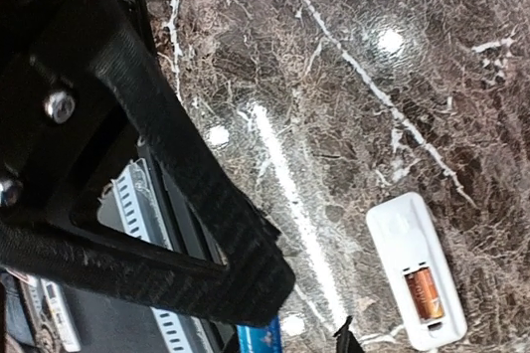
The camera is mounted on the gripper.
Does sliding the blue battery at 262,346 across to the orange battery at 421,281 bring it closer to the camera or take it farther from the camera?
Farther.
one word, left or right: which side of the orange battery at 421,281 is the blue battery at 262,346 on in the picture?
Left.
